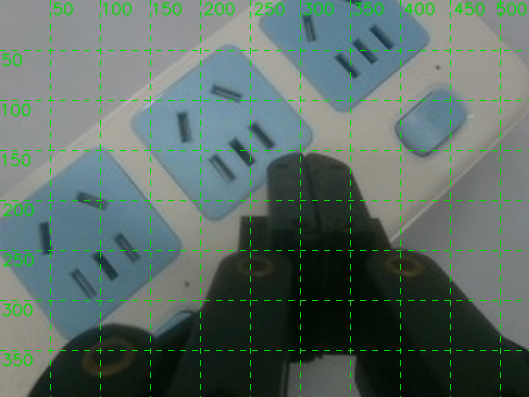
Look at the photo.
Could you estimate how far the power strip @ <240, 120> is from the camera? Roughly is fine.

5 inches

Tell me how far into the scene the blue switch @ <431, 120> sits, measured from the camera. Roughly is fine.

5 inches

